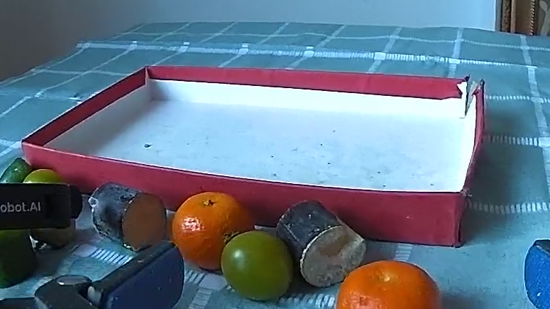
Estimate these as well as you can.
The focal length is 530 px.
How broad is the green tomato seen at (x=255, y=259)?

0.034 m.

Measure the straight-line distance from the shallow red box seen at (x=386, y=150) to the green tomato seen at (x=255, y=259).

0.177 m.

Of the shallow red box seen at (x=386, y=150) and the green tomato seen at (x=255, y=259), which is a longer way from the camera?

The shallow red box.

